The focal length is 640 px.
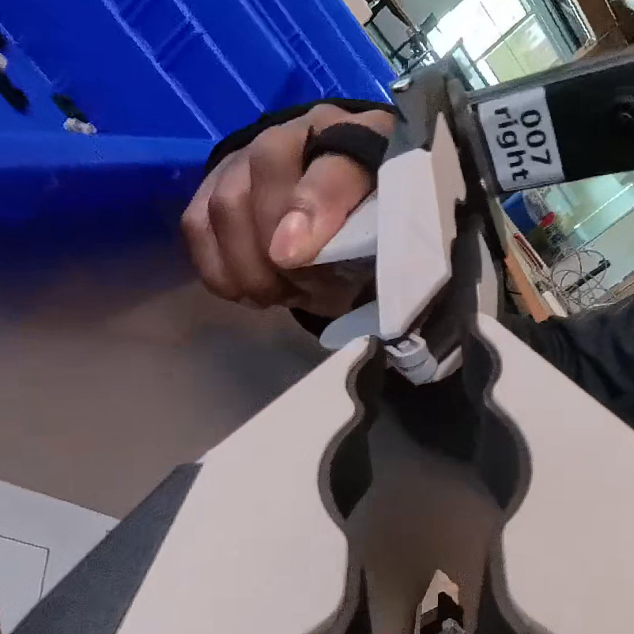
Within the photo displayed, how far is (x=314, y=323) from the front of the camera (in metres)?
0.331

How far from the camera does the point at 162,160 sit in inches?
10.87

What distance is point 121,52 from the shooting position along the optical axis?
13.52 inches

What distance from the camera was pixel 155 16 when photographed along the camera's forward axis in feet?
1.107

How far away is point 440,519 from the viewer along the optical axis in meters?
0.377

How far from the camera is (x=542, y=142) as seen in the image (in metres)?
0.266

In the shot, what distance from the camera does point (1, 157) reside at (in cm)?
19.9

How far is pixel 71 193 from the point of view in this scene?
24.1 cm

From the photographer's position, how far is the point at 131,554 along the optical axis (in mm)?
81
